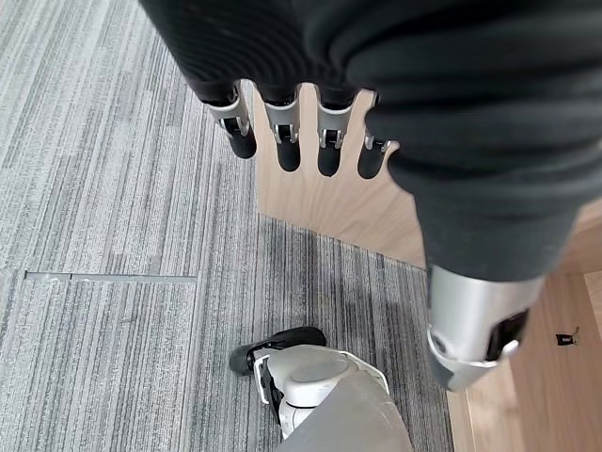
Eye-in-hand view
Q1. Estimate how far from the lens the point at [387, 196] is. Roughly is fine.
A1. About 42 centimeters from the camera.

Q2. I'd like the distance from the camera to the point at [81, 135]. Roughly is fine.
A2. 66 centimeters from the camera.

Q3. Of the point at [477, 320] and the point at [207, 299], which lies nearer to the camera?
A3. The point at [477, 320] is nearer the lens.

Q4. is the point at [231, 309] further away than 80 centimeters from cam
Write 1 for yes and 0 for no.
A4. 0

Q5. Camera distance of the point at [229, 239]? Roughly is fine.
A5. That's 64 centimeters.

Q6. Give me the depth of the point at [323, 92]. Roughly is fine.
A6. It's roughly 12 centimeters from the lens.

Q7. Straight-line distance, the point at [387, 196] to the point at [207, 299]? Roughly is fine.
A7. Around 40 centimeters.

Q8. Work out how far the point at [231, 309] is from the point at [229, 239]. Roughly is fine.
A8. Looks like 15 centimeters.

